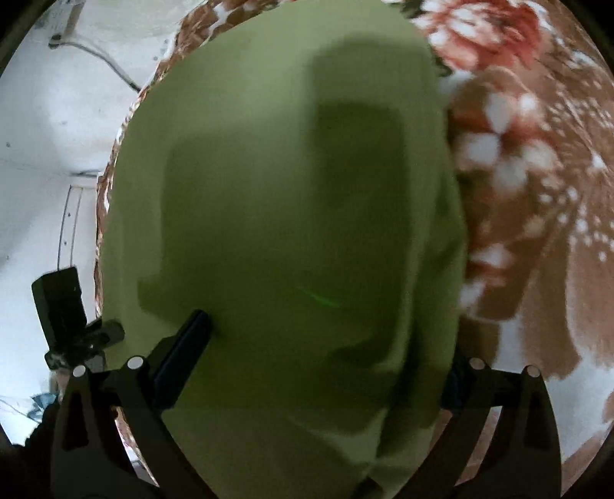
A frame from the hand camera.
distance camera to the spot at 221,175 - 123 millimetres
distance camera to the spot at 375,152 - 94 millimetres
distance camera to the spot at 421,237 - 83 millimetres
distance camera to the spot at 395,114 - 90 millimetres
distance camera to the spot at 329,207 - 100 millimetres
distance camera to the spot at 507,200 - 75 millimetres
